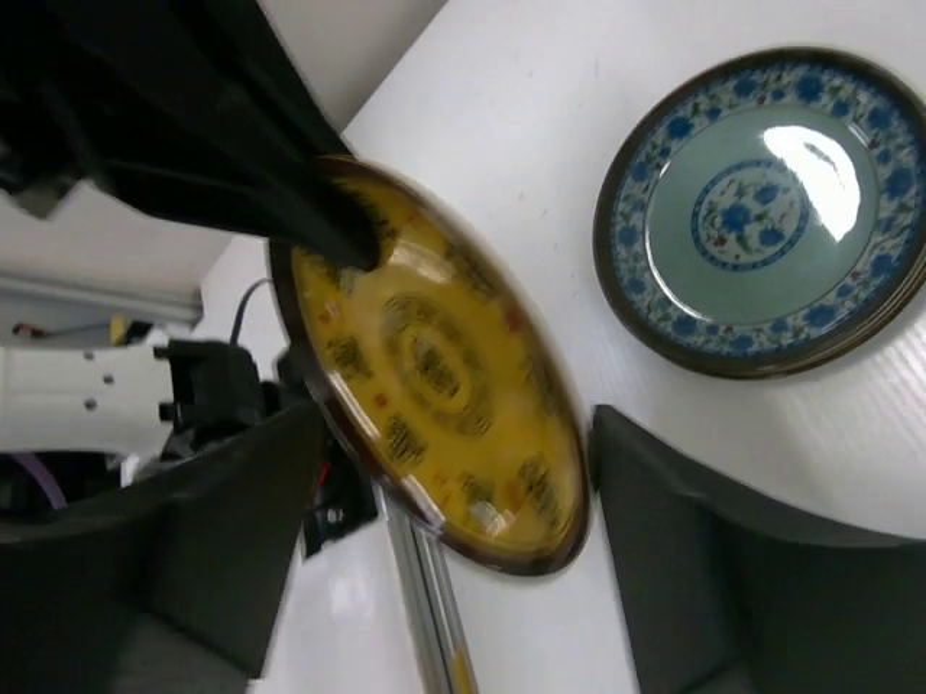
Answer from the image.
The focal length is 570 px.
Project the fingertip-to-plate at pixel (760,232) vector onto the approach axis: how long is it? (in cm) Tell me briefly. 13 centimetres ahead.
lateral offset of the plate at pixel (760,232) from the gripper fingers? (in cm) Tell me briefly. Around 14 centimetres right.
